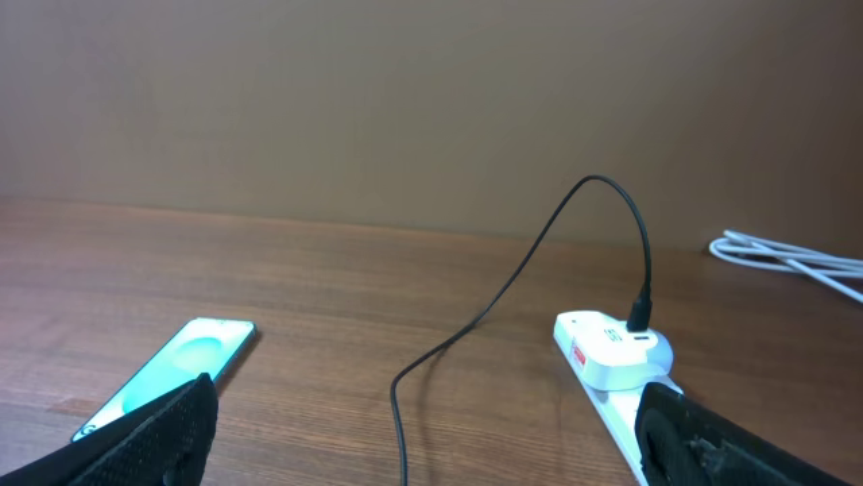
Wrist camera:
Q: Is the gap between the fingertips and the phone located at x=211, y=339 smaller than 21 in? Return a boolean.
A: true
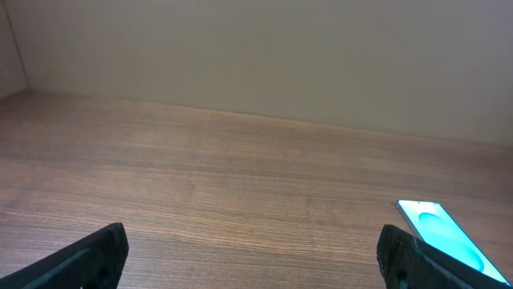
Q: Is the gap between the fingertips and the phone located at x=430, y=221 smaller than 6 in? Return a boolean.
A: false
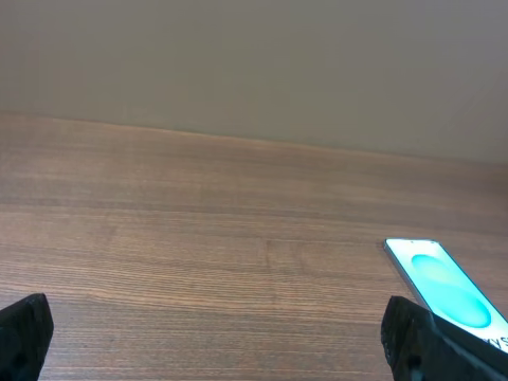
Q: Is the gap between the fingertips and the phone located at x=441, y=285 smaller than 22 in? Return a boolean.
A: true
